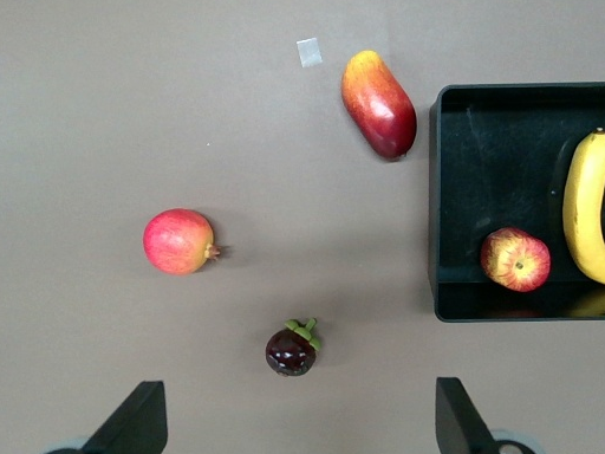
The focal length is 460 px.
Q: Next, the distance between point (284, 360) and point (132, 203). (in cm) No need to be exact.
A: 27 centimeters.
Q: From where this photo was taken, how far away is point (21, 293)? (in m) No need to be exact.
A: 0.62 meters.
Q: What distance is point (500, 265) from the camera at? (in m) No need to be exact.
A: 0.49 meters.
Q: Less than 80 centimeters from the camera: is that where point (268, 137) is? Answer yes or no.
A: Yes.
